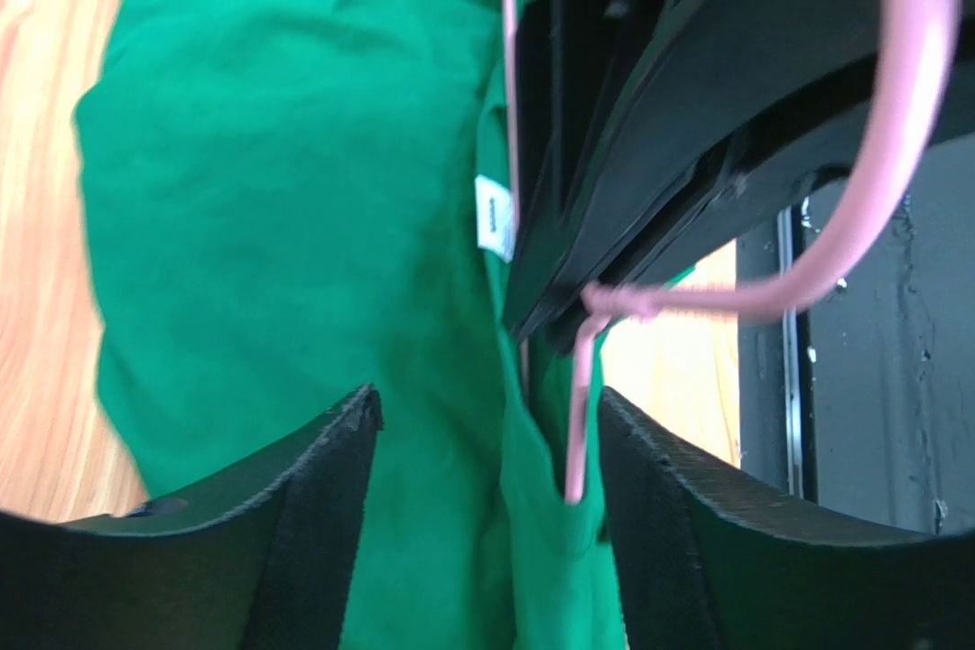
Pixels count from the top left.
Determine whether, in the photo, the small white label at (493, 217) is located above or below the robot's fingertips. above
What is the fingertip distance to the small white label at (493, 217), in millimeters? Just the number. 103
